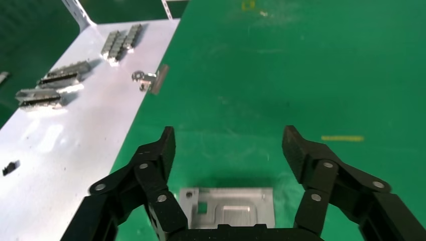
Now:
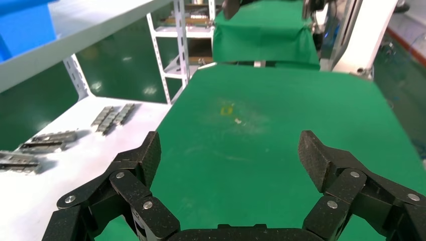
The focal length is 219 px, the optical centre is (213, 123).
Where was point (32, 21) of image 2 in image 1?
out of view
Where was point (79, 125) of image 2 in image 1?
[89, 55]
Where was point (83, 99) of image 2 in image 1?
[84, 29]
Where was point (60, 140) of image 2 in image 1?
[75, 72]
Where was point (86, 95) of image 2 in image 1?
[87, 24]
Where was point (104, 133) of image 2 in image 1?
[116, 59]
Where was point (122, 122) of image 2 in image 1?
[132, 45]
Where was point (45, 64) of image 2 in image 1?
out of view
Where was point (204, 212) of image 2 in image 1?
[242, 107]
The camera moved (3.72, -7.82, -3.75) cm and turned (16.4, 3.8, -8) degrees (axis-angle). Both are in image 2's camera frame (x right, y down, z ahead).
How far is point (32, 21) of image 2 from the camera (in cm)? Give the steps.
Match in image 1: out of view, so can't triangulate
Depth by eye ~ 24.1 cm
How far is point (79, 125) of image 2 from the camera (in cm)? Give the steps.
Match in image 1: (89, 55)
Lens distortion: small
Without the rotation = (89, 55) rotated by (-16.4, -3.8, 8) degrees = (83, 101)
Shift in y = 101 - 125 = -24 px
Pixels from centre = 101 - 123 = -22 px
Depth = (focal length * move down - pixels from centre * move ahead) / shift = (219 * (-7.82) - (-22) * (-3.75)) / (-24) = (-1712.58 - 82.5) / (-24) = -1795.08 / (-24) = 74.8 cm
